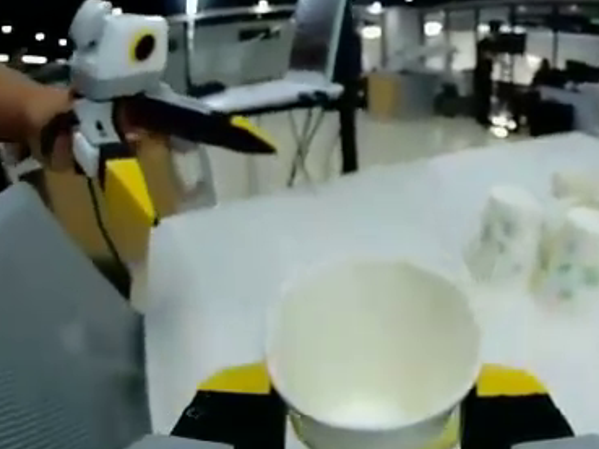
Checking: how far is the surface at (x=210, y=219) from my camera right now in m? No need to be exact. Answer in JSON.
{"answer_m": 0.47}
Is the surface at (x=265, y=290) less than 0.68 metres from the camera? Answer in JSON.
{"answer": true}
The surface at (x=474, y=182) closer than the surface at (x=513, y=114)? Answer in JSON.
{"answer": true}
